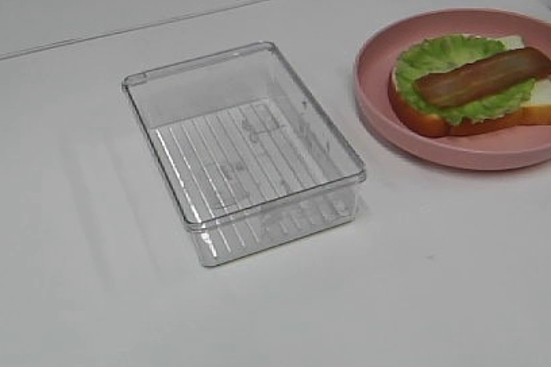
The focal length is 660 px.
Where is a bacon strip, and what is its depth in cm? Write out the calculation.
Location: (482, 77)
Opposite edges: (422, 96), (549, 58)
Span in pixels = sqrt((549 - 422)^2 + (96 - 58)^2) = 133 px
True span: about 11.7 cm
Distance = focal length * true span / span in pixels = 660 * 11.7 / 133 = 58.1 cm
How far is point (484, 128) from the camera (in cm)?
54.6
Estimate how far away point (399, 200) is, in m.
0.514
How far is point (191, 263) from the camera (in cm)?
47.7
